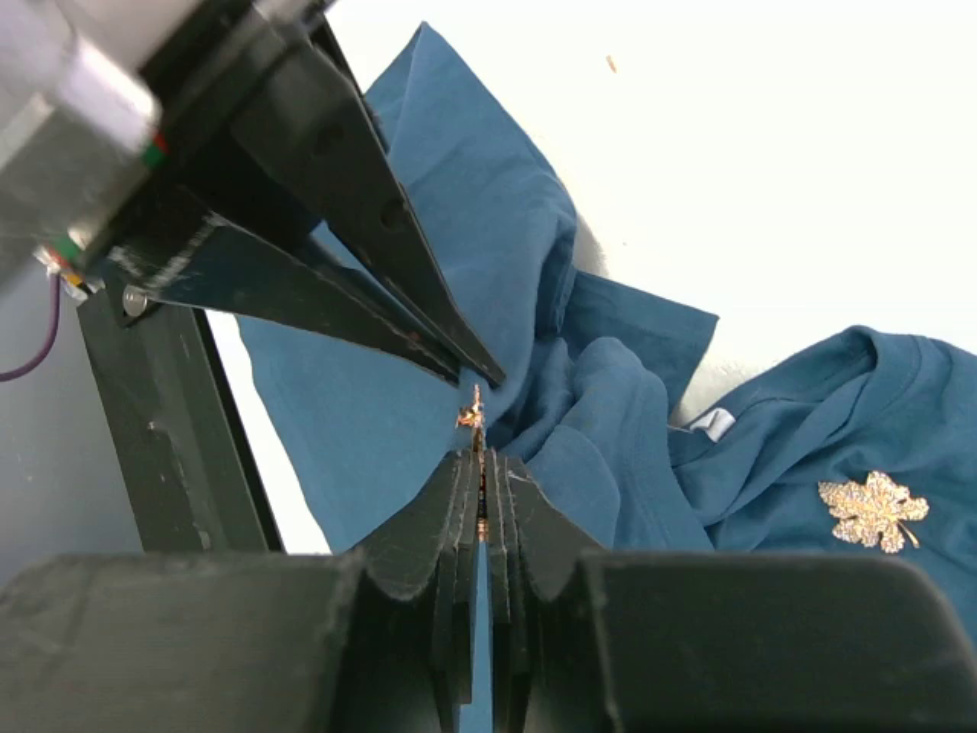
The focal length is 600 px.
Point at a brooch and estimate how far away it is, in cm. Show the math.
Pixel: (873, 507)
Opposite edges: (861, 542), (881, 471)
Apparent span = √((881 − 861)² + (542 − 471)²) = 74 px
Actual span ≈ 3.4 cm
Depth = focal length × actual span ÷ apparent span = 600 × 3.4 ÷ 74 = 27.6 cm
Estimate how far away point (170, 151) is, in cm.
10.3
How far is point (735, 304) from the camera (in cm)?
29.9
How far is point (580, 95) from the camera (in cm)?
33.3
